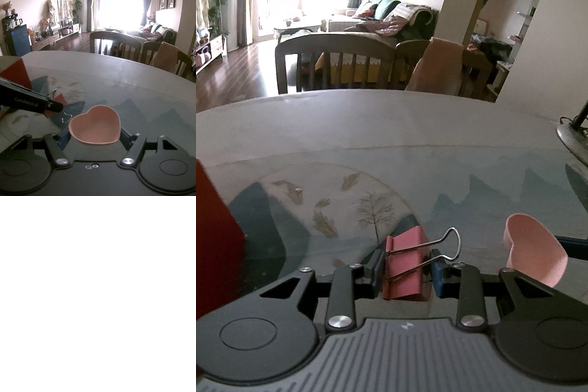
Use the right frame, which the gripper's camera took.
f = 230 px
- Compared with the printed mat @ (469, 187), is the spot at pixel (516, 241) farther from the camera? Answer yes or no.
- No.
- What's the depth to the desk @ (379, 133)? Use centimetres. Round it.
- Maybe 33 centimetres.
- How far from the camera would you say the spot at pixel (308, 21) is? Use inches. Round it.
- About 93 inches from the camera.
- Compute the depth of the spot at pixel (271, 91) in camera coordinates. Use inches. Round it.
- 73 inches from the camera.
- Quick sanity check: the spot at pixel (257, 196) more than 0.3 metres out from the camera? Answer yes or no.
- No.
